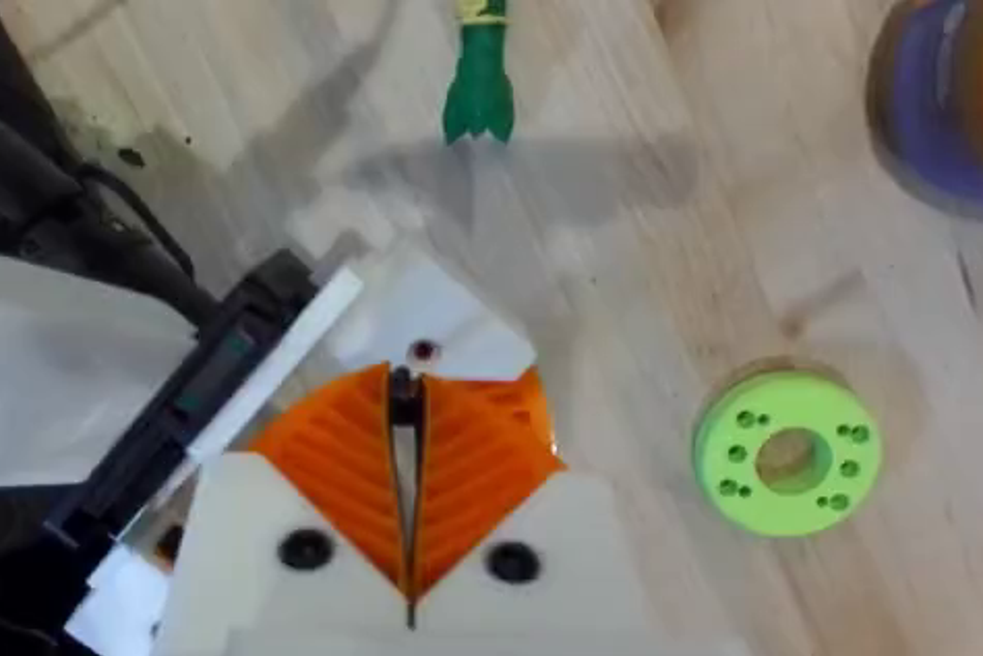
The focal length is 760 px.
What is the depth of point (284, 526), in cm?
14.6
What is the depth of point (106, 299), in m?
0.19
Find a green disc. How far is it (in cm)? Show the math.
Pixel: (787, 441)
Opposite edges: (726, 514), (849, 391)
Span in the image = √((849 − 726)² + (514 − 391)²) = 174 px
Physical span ≈ 8.6 cm
Distance from the camera = focal length × physical span / span in the image = 760 × 8.6 / 174 = 37.6 cm
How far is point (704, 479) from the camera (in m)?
0.40
